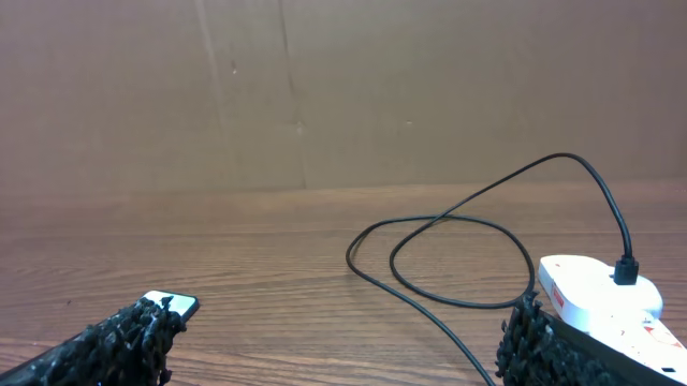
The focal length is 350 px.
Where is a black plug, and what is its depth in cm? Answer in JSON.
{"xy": [626, 273], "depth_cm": 27.3}
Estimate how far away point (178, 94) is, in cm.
61.6
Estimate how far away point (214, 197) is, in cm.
65.9
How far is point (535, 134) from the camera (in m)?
0.55
